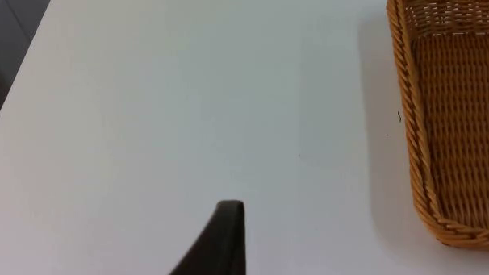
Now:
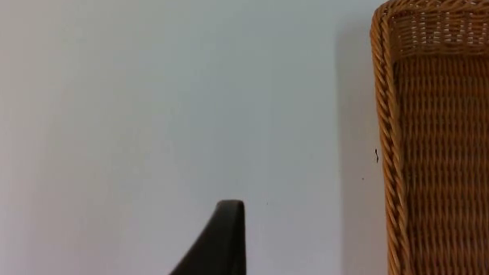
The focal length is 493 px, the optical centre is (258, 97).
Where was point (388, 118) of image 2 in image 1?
[405, 66]
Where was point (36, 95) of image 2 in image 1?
[98, 74]
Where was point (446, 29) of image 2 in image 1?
[456, 8]
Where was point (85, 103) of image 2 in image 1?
[139, 79]
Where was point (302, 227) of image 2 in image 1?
[332, 171]
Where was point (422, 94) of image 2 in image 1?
[438, 63]
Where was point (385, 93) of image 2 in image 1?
[402, 48]
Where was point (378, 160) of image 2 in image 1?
[400, 120]
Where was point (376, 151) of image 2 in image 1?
[399, 112]
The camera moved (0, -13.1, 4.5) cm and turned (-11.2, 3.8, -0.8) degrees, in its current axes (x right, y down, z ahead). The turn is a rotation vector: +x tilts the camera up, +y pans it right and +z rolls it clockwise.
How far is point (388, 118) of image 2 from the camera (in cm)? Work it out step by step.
Match in image 1: (405, 66)
Lens distortion: small
Without the rotation = (405, 66) rotated by (11.2, -3.8, 0.8) degrees = (375, -30)
Disparity in y = -30 − 118 = -148 px
Pixels from centre = -30 − 97 = -127 px
Depth = (focal length × move down − pixels from centre × move ahead) ÷ disparity = (493 × (-13.1) − (-127) × 4.5) ÷ (-148) = (-6458.3 − (-571.5)) ÷ (-148) = -5886.8 ÷ (-148) = 39.8 cm
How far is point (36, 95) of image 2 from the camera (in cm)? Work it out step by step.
Match in image 1: (98, 74)
Lens distortion: small
Without the rotation = (98, 74) rotated by (11.2, -3.8, 0.8) degrees = (57, -29)
Disparity in y = -29 − 95 = -124 px
Pixels from centre = -29 − 97 = -126 px
Depth = (focal length × move down − pixels from centre × move ahead) ÷ disparity = (493 × (-13.1) − (-126) × 4.5) ÷ (-124) = (-6458.3 − (-567)) ÷ (-124) = -5891.3 ÷ (-124) = 47.5 cm
